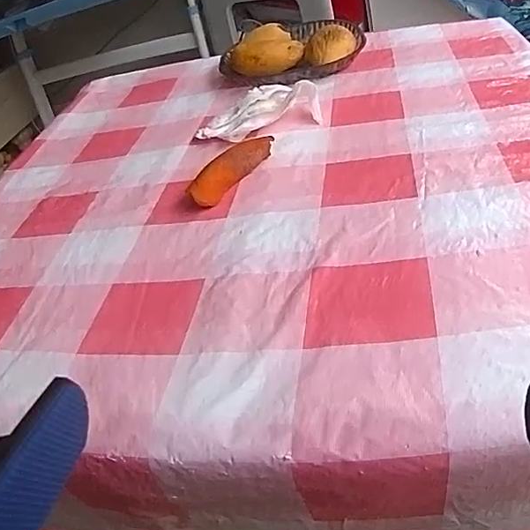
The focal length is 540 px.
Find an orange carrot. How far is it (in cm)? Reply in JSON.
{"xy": [235, 162], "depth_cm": 34.5}
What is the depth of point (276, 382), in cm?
20.9
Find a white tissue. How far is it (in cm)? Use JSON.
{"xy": [264, 102], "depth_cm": 42.6}
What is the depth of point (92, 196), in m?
0.376
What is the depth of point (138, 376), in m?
0.223
